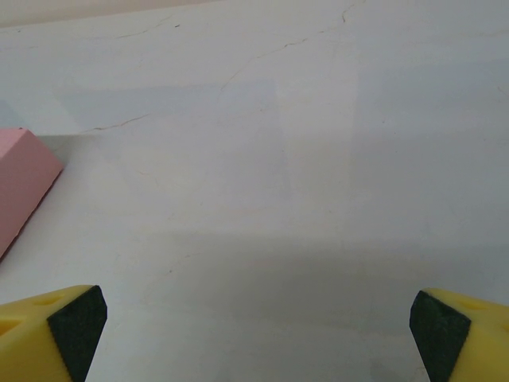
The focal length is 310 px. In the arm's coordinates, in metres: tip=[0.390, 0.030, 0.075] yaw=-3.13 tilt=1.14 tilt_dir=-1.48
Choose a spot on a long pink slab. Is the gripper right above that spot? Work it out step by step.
Long pink slab: at (30, 167)
Where the gripper would land: (279, 347)
Gap right in the picture: about -0.171 m
Gap up in the picture: about 0.118 m
Picture right, in the arm's axes = (cos(yaw), sin(yaw)) = (cos(-3.13), sin(-3.13)) = (-1.000, -0.012)
Picture up, in the arm's axes = (-sin(yaw), cos(yaw)) = (0.012, -1.000)
Move = gap right * picture right + gap up * picture up = -0.171 * (-1.000, -0.012) + 0.118 * (0.012, -1.000) = (0.172, -0.116) m
Target = tip + move = (0.390, 0.030) + (0.172, -0.116) = (0.562, -0.086) m
Distance to move = sqrt(0.172^2 + (-0.116)^2) = 0.207 m
Lined up (within 0.02 m)? 0.207 >= 0.02, so no
